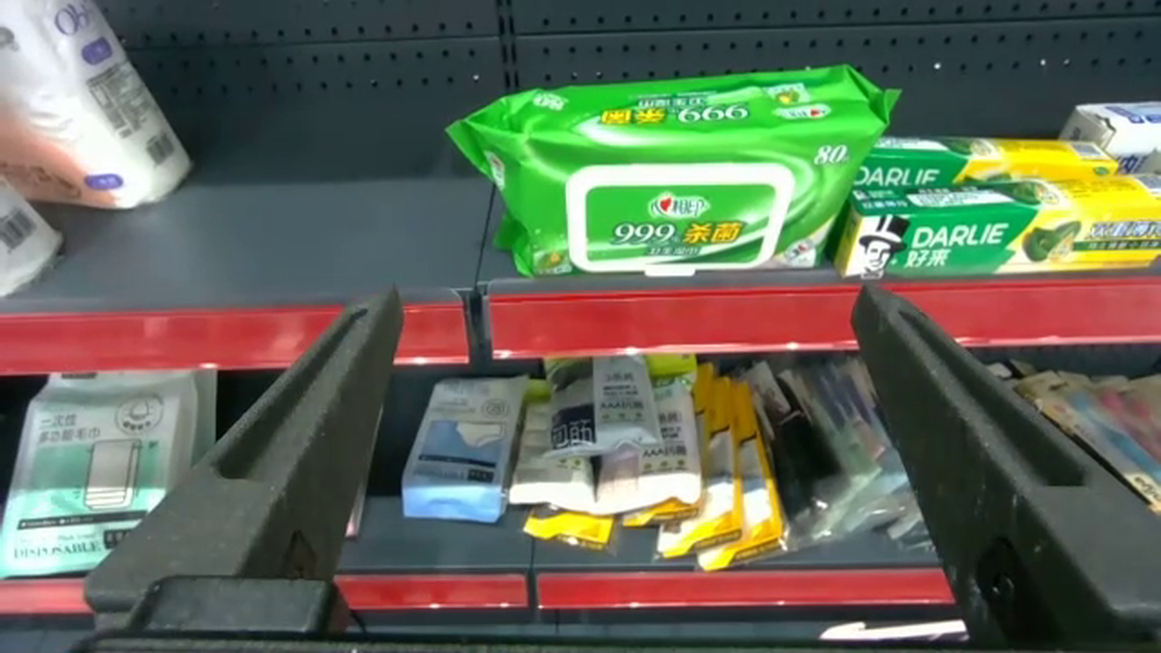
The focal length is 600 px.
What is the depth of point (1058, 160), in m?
0.40
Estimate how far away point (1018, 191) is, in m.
0.38
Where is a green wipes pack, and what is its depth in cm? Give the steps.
Location: (670, 164)
Opposite edges: (500, 190), (862, 162)
Size in the image = sqrt((862 - 500)^2 + (190 - 162)^2) = 363 px
Physical size ≈ 20.0 cm
Distance from the camera = focal length * physical size / size in the image = 600 * 20.0 / 363 = 33.1 cm
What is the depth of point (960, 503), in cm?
9.2
